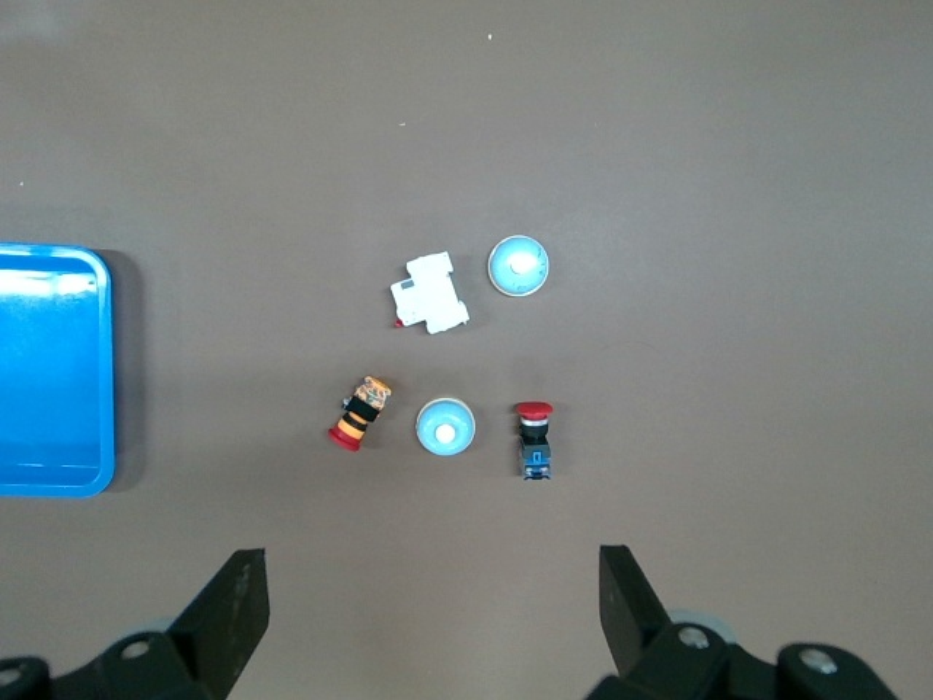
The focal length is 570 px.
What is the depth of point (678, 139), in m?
0.597
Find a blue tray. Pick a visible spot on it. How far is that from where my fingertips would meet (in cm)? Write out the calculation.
Where the fingertips would meet: at (432, 557), depth: about 16.4 cm
Blue tray: at (56, 331), depth: about 59.9 cm
Forward = object depth - fingertip depth = 59.9 - 16.4 = 43.5 cm
Right of the fingertips: about -43.3 cm
Down from the fingertips: about -8.2 cm
Distance = sqrt(forward^2 + right^2 + down^2) = sqrt(43.5^2 + (-43.3)^2 + (-8.2)^2) = 61.9 cm
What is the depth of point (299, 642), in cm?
64.5
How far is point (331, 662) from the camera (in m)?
0.649
